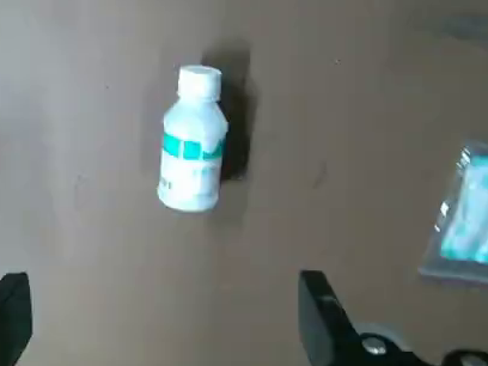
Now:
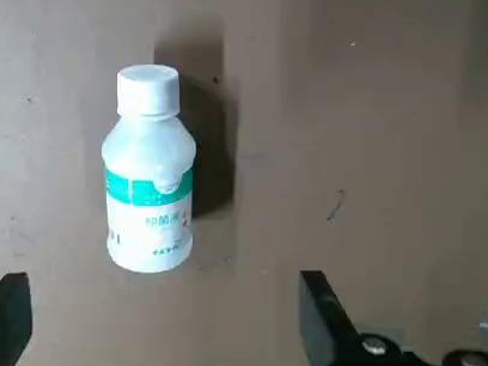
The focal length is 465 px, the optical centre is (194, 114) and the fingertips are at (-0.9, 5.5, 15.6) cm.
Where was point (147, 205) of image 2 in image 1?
[194, 160]
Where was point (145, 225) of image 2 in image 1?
[191, 174]
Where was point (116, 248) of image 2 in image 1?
[165, 191]
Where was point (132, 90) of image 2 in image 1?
[191, 79]
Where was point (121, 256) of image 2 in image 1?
[168, 198]
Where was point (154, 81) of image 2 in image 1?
[208, 75]
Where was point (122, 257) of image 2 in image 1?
[168, 199]
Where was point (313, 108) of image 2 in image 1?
[310, 104]
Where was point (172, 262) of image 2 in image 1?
[206, 204]
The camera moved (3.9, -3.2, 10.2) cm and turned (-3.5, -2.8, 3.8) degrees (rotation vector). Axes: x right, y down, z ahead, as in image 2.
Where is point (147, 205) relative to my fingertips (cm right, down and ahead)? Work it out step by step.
In image 1: (194, 160)
Lens distortion: small
Without the rotation = (194, 160) rotated by (3.5, 2.8, -3.8) degrees = (219, 131)
Shift in y = 131 − 205 = -74 px
Pixels from centre = 131 − 114 = 17 px
Depth = (focal length × move down − pixels from centre × move ahead) / shift = (465 × (-3.2) − 17 × 10.2) / (-74) = (-1488 − 173.4) / (-74) = -1661.4 / (-74) = 22.5 cm
Right of the camera = (x − centre x) × depth / focal length = (147 − 194) × 22.5 / 465 = -2.3 cm
Down from the camera = (y − centre y) × depth / focal length = (205 − 114) × 22.5 / 465 = 4.4 cm
From the fingertips = (right, down, depth) − fingertips = (-2.3, 4.4, 22.5) − (-0.9, 5.5, 15.6) = (-1.4, -1.1, 6.9) cm
Would closing now pinch that exact spot? no
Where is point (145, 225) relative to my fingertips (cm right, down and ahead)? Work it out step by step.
In image 1: (191, 174)
Lens distortion: small
Without the rotation = (191, 174) rotated by (3.5, 2.8, -3.8) degrees = (217, 145)
Shift in y = 145 − 225 = -80 px
Pixels from centre = 145 − 114 = 31 px
Depth = (focal length × move down − pixels from centre × move ahead) / shift = (465 × (-3.2) − 31 × 10.2) / (-80) = (-1488 − 316.2) / (-80) = -1804.2 / (-80) = 22.6 cm
Right of the camera = (x − centre x) × depth / focal length = (145 − 194) × 22.6 / 465 = -2.4 cm
Down from the camera = (y − centre y) × depth / focal length = (225 − 114) × 22.6 / 465 = 5.4 cm
From the fingertips = (right, down, depth) − fingertips = (-2.4, 5.4, 22.6) − (-0.9, 5.5, 15.6) = (-1.5, -0.1, 7.0) cm
Would closing now pinch that exact spot? no
